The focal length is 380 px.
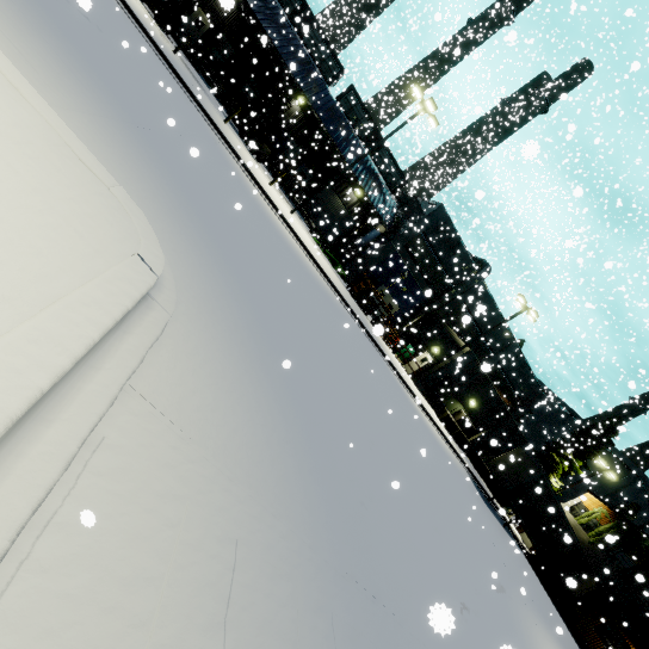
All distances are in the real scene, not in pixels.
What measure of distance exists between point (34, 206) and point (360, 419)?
785cm

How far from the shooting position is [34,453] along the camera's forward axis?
2026 mm

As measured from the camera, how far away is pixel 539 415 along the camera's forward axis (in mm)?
63360

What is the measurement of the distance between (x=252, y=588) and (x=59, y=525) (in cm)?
161

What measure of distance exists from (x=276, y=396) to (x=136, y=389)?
2687mm

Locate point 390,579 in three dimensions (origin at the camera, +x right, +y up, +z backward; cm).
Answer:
(94, -362, -528)

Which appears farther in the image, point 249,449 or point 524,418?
point 524,418

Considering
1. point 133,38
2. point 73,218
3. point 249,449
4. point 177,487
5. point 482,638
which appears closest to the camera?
point 177,487

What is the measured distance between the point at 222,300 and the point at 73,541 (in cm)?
443

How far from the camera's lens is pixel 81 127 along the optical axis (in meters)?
5.42

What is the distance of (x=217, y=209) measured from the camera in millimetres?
9544

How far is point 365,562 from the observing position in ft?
16.1

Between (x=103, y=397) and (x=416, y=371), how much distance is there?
3001 cm

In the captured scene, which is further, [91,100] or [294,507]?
[91,100]

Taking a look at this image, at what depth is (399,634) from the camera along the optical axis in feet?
14.8

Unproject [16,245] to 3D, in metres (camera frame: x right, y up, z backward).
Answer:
(-2.12, 0.54, -2.58)

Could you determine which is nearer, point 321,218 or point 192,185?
point 192,185

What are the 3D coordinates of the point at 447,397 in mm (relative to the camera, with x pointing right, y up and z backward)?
(9963, -5991, -30990)

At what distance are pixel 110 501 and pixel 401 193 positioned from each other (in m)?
45.8

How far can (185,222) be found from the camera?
684cm

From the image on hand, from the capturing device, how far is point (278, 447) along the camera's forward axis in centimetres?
472

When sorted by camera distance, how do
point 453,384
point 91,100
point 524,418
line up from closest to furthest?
1. point 91,100
2. point 453,384
3. point 524,418

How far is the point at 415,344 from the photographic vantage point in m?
34.5
